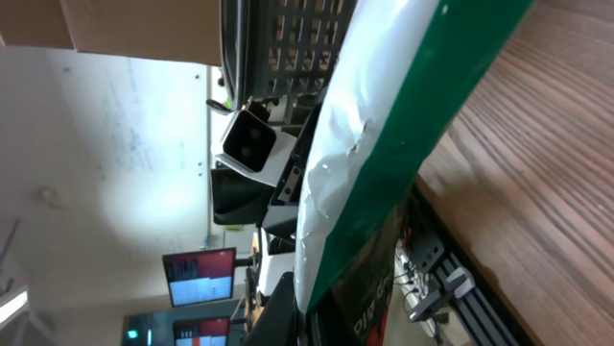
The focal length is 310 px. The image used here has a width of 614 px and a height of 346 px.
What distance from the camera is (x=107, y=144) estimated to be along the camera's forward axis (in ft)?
7.722

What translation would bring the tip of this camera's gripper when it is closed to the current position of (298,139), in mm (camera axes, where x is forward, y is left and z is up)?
(181, 4, 63)

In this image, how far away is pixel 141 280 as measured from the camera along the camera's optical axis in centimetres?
313.1

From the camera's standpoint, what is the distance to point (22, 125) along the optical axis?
6.801 feet

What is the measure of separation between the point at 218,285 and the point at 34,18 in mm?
1429

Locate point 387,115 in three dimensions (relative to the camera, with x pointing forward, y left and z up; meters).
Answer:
(0.062, -0.017, 0.011)

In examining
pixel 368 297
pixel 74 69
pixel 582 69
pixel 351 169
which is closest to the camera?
pixel 351 169

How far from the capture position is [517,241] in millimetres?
335

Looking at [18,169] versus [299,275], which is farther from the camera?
[18,169]

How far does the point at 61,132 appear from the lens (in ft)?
7.165

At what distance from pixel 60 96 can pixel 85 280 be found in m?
1.766

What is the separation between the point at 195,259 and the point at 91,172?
1.460m

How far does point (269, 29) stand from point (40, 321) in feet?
12.048

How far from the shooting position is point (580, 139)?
275 millimetres

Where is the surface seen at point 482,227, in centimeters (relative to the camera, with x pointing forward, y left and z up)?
(37.7, -21.7, -6.7)

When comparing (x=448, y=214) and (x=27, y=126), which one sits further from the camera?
(x=27, y=126)

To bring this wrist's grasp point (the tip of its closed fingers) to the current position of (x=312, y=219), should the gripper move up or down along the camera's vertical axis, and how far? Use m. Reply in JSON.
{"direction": "up", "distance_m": 0.023}

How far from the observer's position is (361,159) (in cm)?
6.7

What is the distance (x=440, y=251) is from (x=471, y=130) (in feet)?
0.527

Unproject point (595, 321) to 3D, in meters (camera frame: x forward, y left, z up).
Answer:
(0.272, -0.256, -0.131)

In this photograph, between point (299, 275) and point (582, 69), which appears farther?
point (582, 69)

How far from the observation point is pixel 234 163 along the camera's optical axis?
267 mm

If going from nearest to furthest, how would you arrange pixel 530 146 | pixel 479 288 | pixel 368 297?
pixel 368 297, pixel 530 146, pixel 479 288

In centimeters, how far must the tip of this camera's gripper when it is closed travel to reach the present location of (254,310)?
184.2

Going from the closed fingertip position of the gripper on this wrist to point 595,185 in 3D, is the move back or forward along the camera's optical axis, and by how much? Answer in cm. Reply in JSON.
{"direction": "forward", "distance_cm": 17.2}

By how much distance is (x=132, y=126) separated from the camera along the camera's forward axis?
7.732 feet

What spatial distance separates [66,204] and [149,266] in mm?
998
